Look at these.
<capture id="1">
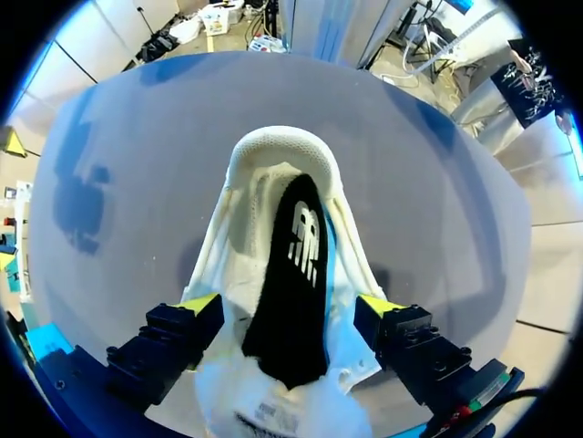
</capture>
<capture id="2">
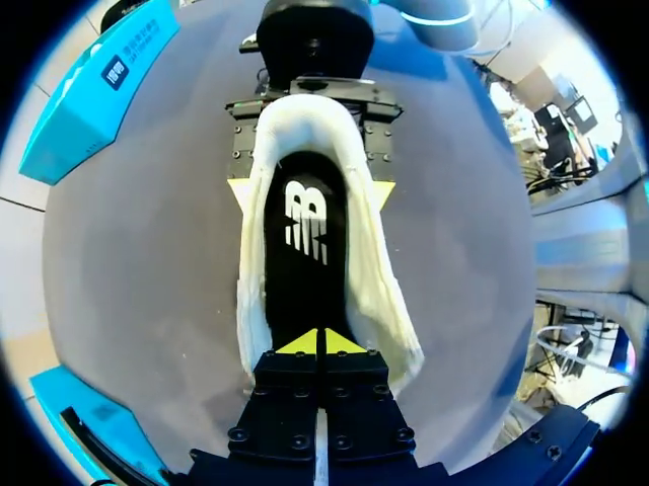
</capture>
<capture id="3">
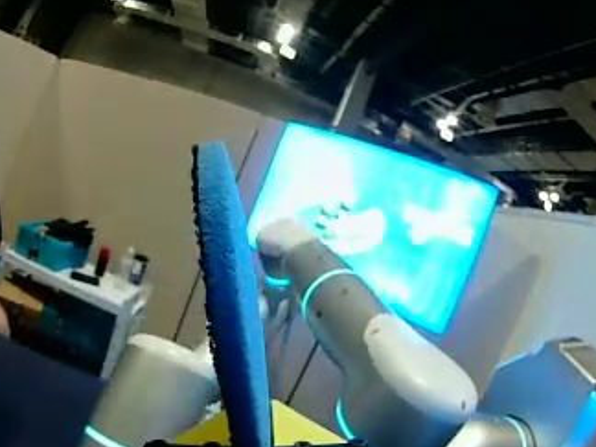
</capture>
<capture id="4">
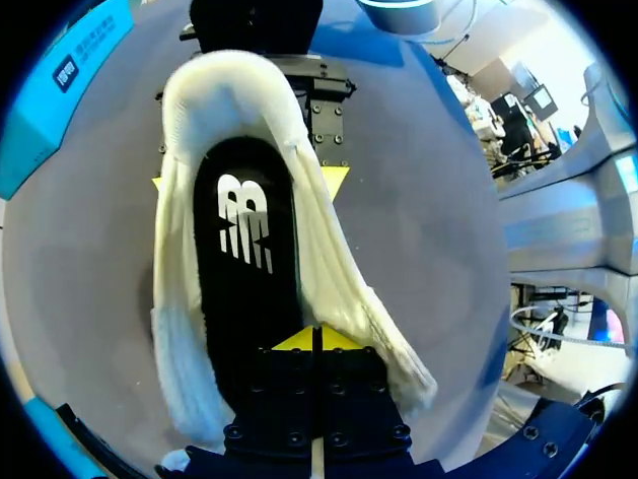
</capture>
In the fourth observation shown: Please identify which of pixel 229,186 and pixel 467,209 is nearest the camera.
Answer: pixel 229,186
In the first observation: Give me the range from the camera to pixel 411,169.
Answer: 19.7 centimetres
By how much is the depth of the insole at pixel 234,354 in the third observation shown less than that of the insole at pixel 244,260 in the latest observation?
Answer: 4.7 centimetres
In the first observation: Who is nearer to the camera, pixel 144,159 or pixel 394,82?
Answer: pixel 144,159
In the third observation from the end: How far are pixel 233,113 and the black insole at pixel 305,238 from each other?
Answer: 11.0 centimetres
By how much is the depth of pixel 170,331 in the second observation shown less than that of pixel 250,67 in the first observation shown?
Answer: 2.8 centimetres
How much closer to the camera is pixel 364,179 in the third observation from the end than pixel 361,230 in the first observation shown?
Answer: 8.9 centimetres
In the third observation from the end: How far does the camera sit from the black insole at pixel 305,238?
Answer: 15.0 centimetres
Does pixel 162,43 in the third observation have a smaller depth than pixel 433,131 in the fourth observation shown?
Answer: no
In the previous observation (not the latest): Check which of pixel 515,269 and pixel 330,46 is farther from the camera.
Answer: pixel 330,46
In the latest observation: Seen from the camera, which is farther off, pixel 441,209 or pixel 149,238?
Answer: pixel 441,209
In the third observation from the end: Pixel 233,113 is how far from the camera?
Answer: 12.6 centimetres
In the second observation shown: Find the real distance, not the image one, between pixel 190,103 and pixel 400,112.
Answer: 24.7 centimetres
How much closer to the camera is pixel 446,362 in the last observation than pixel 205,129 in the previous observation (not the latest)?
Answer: 209.5 centimetres
